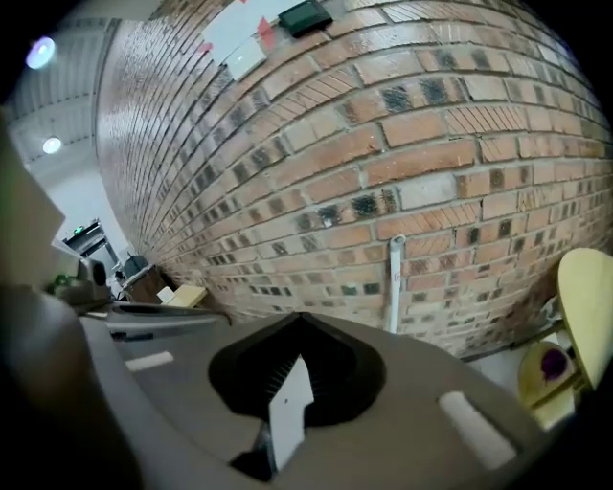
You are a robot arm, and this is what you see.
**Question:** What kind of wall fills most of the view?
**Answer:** A brick wall

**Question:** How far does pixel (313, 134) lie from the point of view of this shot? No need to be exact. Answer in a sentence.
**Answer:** In this image, the depth of pixel (313, 134) is roughly 242 millimetres.

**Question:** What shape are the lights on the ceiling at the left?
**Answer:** The ceiling lights look round.

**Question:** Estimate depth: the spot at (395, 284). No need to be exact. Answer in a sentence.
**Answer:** The spot at (395, 284) lies at roughly 314 millimetres from the camera.

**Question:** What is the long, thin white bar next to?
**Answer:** The long, thin white bar is next to the brick wall.

